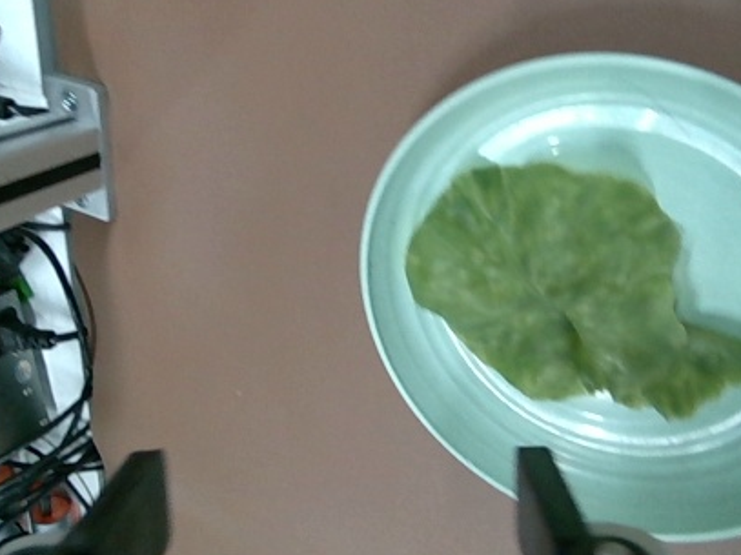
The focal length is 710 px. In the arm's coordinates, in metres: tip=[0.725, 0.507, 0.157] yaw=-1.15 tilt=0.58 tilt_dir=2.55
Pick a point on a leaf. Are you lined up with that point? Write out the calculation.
Leaf: at (543, 262)
Going straight down, the gripper lands at: (529, 239)
Offset right in the image ≈ 0.007 m
Offset up in the image ≈ -0.007 m
Image right, in the arm's axes = (cos(yaw), sin(yaw)) = (cos(-1.15), sin(-1.15)) = (0.408, -0.913)
Image up, in the arm's axes = (-sin(yaw), cos(yaw)) = (0.913, 0.408)
Move = offset right * image right + offset up * image up = 0.007 * (0.408, -0.913) + (-0.007) * (0.913, 0.408) = (-0.004, -0.009) m
Goal = tip + move = (0.725, 0.507) + (-0.004, -0.009) = (0.721, 0.498) m
Length of the move = sqrt((-0.004)^2 + (-0.009)^2) = 0.010 m
Lined up (within 0.02 m)? 0.010 < 0.02, so yes
